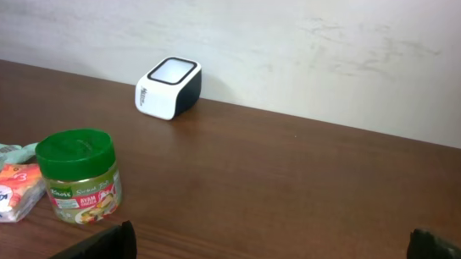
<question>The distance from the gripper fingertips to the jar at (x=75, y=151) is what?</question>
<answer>25.4 cm</answer>
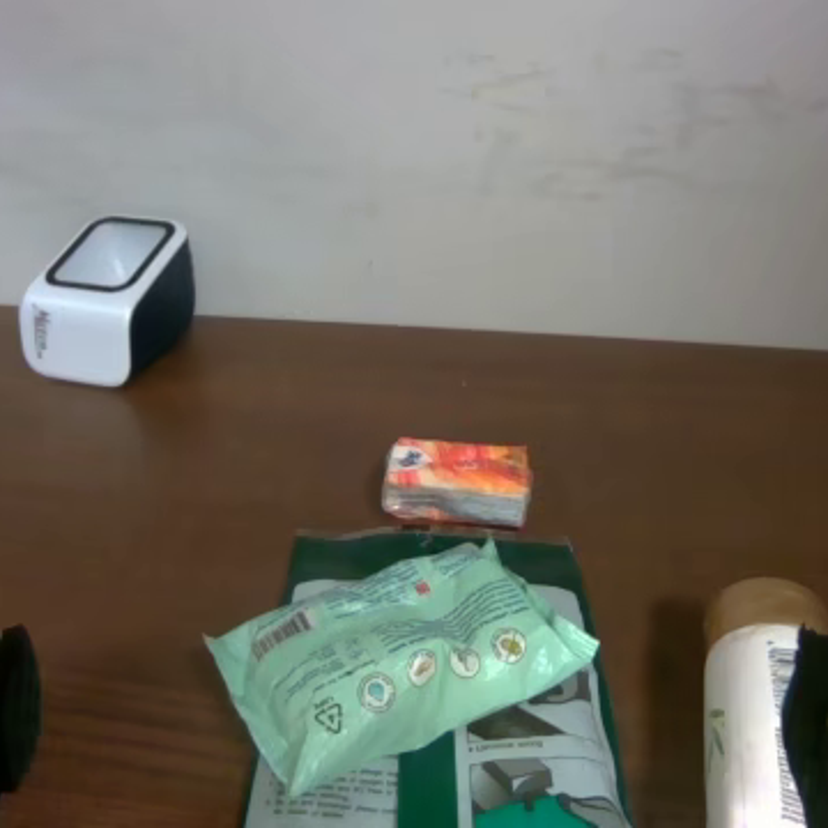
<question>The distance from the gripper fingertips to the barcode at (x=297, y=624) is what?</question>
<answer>19.3 cm</answer>
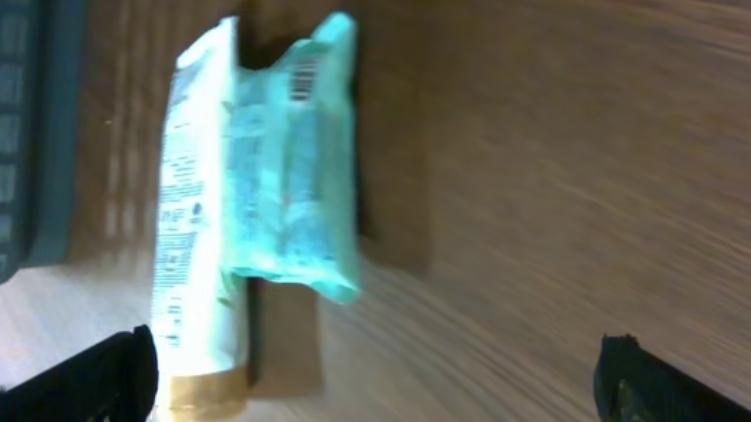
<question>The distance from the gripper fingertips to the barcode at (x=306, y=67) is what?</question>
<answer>15.4 cm</answer>
